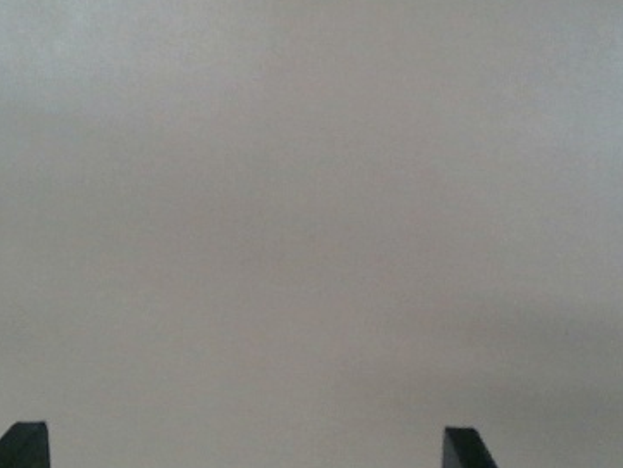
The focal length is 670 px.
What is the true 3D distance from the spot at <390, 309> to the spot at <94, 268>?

The actual distance between the spot at <390, 309> and the spot at <94, 268> is close to 26.3 centimetres.

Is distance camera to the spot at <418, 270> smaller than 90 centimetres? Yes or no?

yes

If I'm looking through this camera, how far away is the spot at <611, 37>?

The estimated depth of the spot at <611, 37> from the camera is 55.1 centimetres.

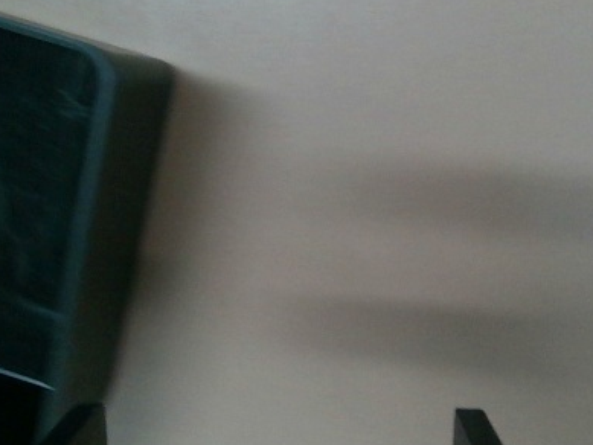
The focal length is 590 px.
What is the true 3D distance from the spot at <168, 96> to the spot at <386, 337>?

The actual distance between the spot at <168, 96> and the spot at <386, 337> is close to 17.9 centimetres.

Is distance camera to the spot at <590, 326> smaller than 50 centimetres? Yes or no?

yes

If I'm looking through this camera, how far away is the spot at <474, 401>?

The estimated depth of the spot at <474, 401> from the camera is 33.6 centimetres.

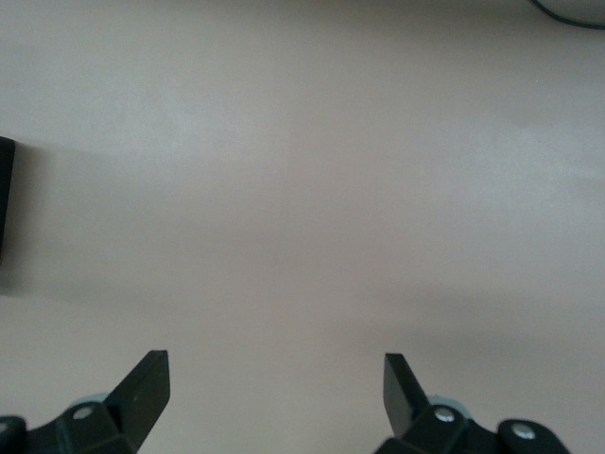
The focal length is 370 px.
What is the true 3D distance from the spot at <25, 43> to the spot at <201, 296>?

The actual distance between the spot at <25, 43> and the spot at <201, 296> is close to 48.1 centimetres.

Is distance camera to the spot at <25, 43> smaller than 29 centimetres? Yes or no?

no

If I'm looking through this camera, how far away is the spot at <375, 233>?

The estimated depth of the spot at <375, 233> from the camera is 57.3 centimetres.

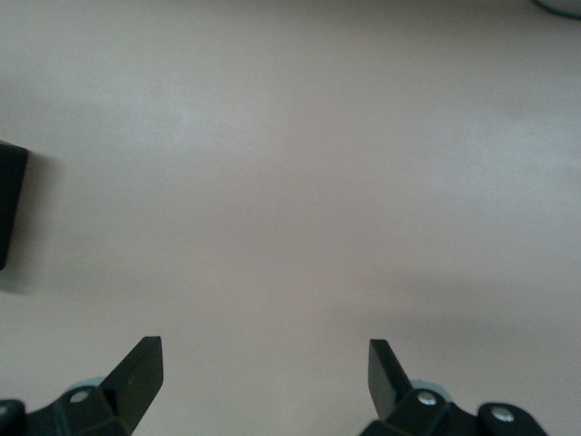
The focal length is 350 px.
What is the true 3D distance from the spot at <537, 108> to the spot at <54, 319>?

The actual distance between the spot at <537, 108> and the spot at <54, 319> is close to 87.4 centimetres.

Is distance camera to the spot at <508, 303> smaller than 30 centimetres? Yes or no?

no

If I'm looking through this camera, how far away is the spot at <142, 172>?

The estimated depth of the spot at <142, 172> from the camera is 58.3 centimetres.

